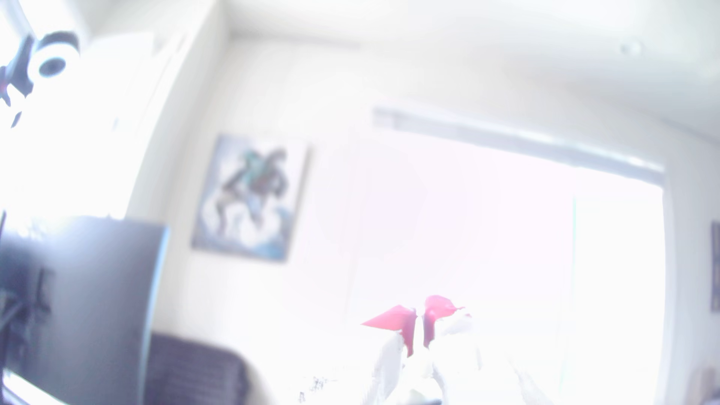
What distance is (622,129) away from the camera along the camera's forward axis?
2.040 m

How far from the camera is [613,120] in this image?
6.716 ft

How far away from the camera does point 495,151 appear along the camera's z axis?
192.6 cm

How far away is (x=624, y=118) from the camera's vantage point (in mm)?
2060

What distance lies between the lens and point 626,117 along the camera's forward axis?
2064mm

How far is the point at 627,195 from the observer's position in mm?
1954
